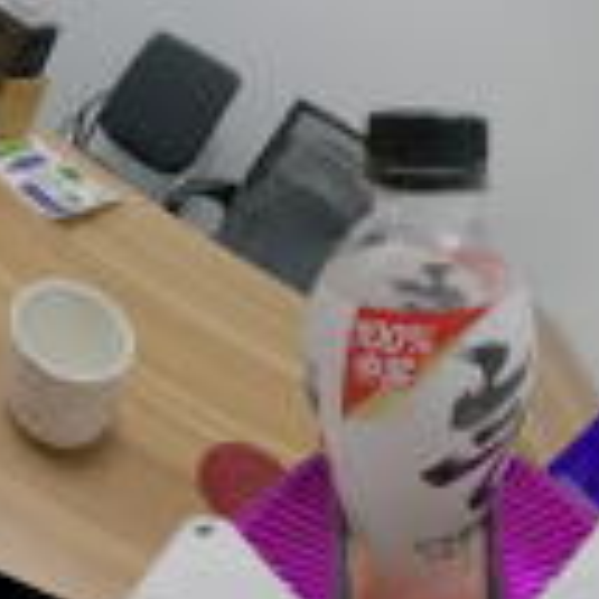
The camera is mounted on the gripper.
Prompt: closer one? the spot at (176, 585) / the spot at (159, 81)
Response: The spot at (176, 585)

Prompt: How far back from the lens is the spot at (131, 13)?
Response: About 5.1 ft

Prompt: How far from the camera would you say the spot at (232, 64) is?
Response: About 5.2 ft

